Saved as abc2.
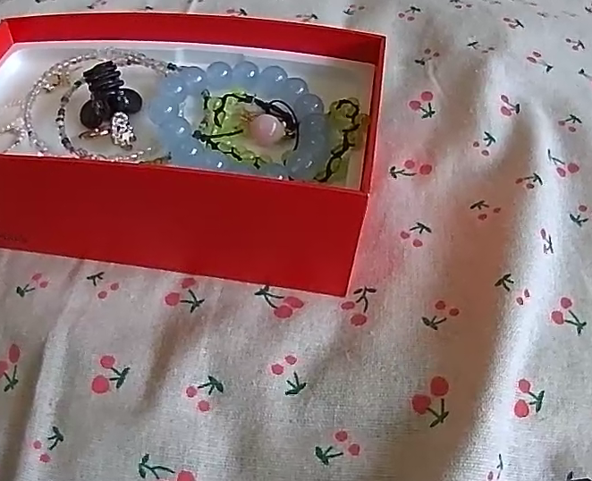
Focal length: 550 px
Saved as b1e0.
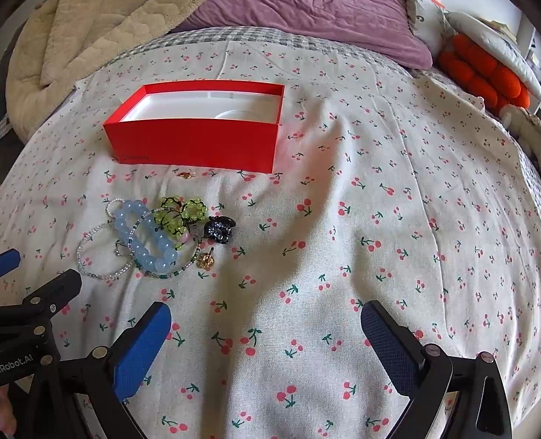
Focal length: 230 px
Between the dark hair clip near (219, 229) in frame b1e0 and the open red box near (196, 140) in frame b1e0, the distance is 0.085 m.
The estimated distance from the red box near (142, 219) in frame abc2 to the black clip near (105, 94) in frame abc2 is 0.057 m.
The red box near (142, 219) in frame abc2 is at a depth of 0.183 m.
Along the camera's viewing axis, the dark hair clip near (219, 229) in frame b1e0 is 0.174 m out.
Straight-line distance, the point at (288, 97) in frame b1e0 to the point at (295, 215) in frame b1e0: 0.202 m.
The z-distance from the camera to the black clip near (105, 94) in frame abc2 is 0.200 m.
